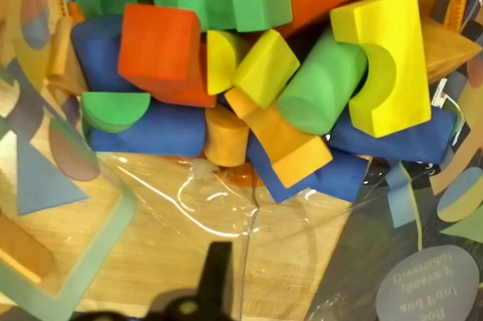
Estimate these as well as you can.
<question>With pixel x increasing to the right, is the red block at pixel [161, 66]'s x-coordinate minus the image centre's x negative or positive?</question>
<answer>Negative.</answer>
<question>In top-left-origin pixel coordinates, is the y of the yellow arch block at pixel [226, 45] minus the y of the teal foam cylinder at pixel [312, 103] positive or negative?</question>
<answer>Negative.</answer>
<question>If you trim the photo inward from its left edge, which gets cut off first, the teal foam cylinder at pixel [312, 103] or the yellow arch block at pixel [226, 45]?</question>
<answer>The yellow arch block.</answer>
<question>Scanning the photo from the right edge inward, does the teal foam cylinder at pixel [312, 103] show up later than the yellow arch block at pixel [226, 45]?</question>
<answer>No.</answer>
